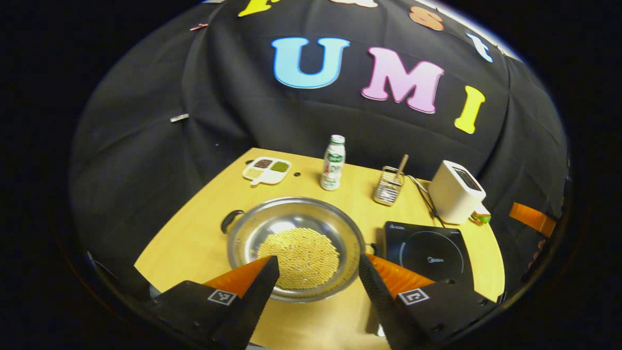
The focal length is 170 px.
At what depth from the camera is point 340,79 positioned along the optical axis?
1.968 ft

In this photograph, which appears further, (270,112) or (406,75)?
(270,112)

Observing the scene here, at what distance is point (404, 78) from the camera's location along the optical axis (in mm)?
525

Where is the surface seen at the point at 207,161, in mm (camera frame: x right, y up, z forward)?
(-645, 104, 901)

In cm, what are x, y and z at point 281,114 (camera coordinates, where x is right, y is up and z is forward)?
(-13.8, 32.1, 73.5)

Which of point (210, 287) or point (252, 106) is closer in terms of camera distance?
point (210, 287)

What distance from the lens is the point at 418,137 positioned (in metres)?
0.676

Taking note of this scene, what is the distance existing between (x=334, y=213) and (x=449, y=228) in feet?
1.149

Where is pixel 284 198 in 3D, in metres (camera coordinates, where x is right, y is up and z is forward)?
(-0.065, -0.066, 0.404)

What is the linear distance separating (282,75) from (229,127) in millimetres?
395

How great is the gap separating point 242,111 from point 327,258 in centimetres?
78.2

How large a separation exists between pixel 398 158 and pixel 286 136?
576 mm

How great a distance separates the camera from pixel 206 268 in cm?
27.3

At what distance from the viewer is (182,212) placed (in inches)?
16.10

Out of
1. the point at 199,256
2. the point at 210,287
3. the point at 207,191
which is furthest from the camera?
the point at 207,191

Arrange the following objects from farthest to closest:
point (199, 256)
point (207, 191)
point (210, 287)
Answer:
point (207, 191) → point (199, 256) → point (210, 287)

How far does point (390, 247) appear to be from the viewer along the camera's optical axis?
12.16 inches

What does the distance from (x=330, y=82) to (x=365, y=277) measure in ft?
2.417

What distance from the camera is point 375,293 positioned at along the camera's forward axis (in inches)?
3.26

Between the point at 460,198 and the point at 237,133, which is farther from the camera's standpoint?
the point at 237,133

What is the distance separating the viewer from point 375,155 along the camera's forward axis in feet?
2.551

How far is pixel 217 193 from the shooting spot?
0.504 meters

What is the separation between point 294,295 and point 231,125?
2.777 feet
